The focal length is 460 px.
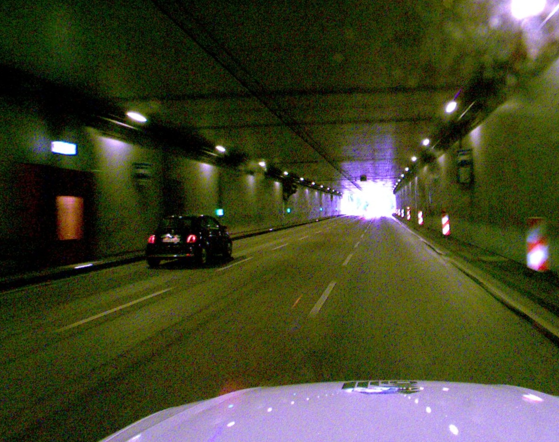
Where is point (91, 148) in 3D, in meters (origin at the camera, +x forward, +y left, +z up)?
(15.93, 5.63, 2.26)

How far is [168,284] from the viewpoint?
10.8 metres

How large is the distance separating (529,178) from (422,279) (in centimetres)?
335

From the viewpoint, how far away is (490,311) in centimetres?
638

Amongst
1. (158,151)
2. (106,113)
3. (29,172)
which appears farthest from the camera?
(158,151)

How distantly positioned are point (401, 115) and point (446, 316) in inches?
495

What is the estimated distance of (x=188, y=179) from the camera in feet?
76.7

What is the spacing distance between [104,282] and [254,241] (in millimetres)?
13606

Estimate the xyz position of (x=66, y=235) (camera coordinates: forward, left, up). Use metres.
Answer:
(14.59, 5.76, -0.37)

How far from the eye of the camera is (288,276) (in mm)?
11084

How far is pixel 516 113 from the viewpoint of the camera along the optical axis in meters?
10.1

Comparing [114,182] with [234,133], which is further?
[234,133]

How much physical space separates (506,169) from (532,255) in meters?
3.63

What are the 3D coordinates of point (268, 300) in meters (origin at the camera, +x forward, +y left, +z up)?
(8.20, 0.12, -1.35)

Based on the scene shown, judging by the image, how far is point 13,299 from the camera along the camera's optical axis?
9.74 m

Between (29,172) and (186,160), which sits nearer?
(29,172)

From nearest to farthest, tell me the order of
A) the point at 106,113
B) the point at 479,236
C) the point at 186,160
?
the point at 479,236, the point at 106,113, the point at 186,160

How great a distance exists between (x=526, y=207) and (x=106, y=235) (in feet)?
43.4

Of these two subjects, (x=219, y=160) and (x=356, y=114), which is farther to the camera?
(x=219, y=160)

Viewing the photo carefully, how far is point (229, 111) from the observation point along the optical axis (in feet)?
55.4

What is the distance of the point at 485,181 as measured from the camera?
1371 cm

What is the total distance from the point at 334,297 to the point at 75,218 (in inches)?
369

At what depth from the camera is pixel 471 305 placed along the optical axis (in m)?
6.92
